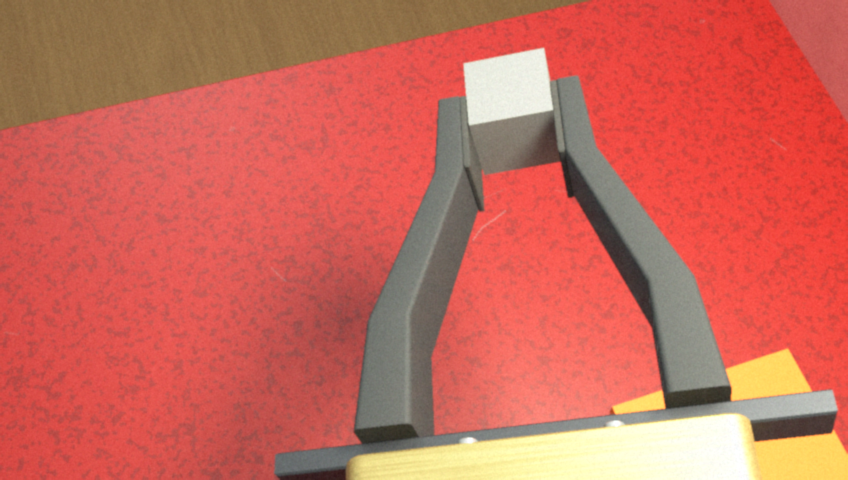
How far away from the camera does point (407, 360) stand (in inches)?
9.94

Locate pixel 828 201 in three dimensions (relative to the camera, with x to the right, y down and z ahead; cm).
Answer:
(19.0, -1.8, 48.2)

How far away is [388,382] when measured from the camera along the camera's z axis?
0.250m

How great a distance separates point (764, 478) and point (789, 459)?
14 millimetres

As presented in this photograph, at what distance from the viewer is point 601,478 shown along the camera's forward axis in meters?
0.225

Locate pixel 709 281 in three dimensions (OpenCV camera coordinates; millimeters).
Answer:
(127, 18, 457)

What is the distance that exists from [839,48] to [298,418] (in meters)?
0.312

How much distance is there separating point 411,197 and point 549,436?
0.811 ft

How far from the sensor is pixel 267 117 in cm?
48.7

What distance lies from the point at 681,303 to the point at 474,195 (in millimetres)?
75

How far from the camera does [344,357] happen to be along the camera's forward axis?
0.429 meters

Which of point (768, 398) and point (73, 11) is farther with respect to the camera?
point (73, 11)

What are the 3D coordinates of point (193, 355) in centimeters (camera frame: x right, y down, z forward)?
(-9.5, 4.8, 42.5)

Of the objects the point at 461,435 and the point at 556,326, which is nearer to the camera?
the point at 461,435

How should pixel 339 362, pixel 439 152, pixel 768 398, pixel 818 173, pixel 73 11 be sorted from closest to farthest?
pixel 768 398 → pixel 439 152 → pixel 339 362 → pixel 818 173 → pixel 73 11

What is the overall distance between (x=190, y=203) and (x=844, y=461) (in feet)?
0.975

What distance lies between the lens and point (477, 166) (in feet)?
0.986

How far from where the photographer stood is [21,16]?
61.28 inches

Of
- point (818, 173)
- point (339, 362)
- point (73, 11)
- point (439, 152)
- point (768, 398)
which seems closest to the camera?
point (768, 398)

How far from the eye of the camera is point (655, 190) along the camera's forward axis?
0.479 m

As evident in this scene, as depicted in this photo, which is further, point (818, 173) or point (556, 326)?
point (818, 173)

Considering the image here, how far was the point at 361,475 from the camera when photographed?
0.783ft

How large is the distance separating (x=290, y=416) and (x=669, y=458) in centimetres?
22.0
